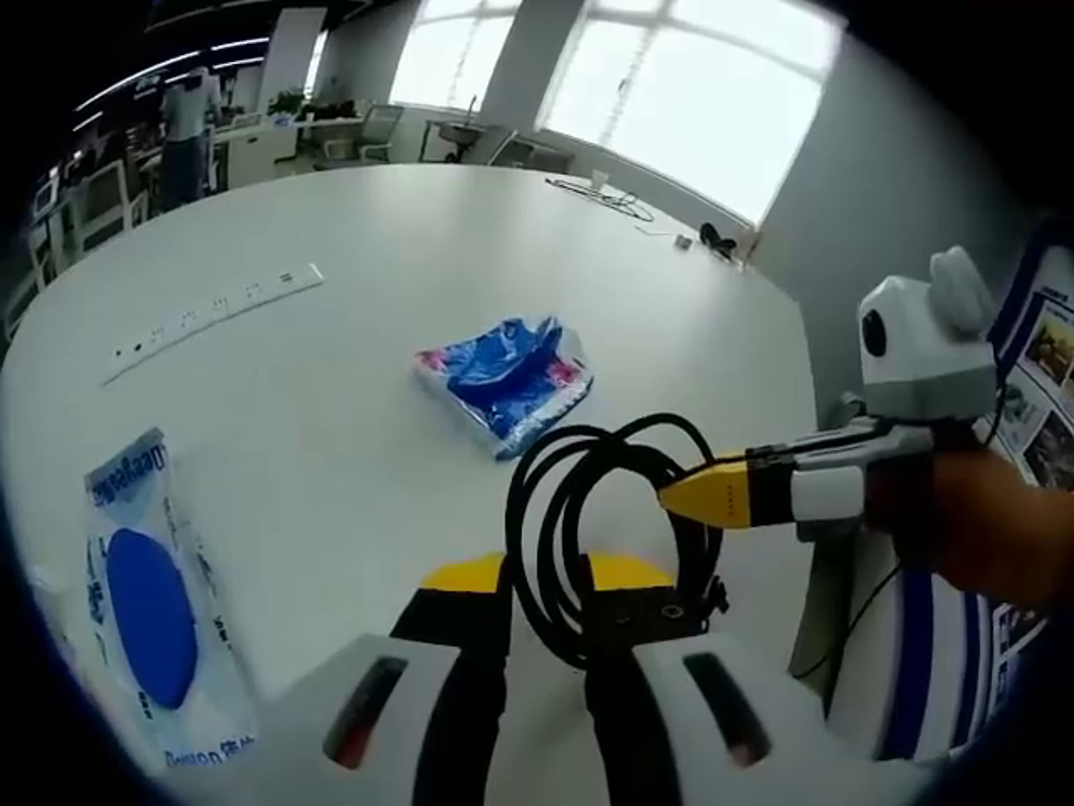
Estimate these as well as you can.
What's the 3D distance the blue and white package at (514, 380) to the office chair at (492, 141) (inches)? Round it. 53
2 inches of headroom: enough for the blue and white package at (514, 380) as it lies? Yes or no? yes
